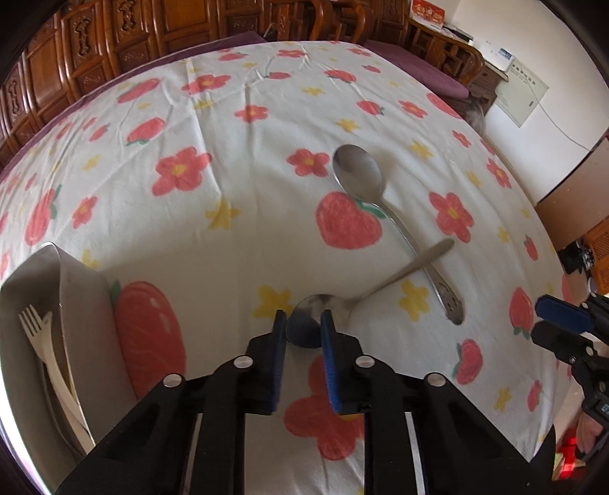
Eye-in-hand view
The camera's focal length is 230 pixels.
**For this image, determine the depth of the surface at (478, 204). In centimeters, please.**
Approx. 19.3 cm

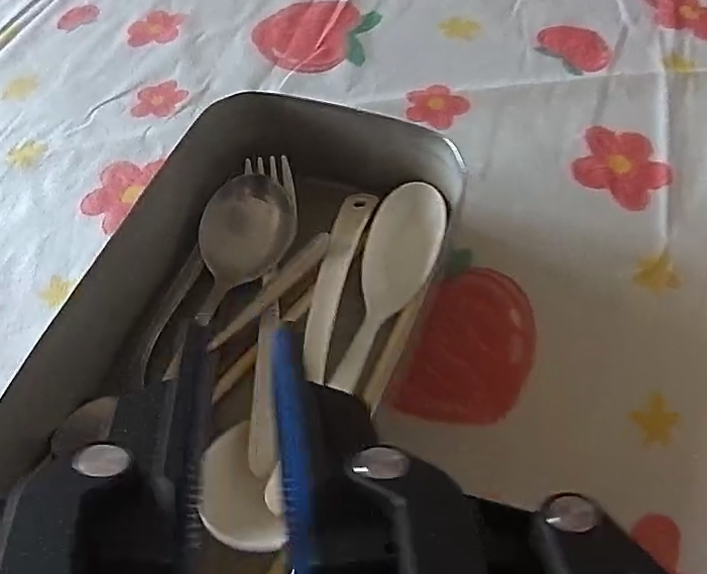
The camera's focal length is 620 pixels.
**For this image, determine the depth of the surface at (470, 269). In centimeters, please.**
Approx. 28.1 cm

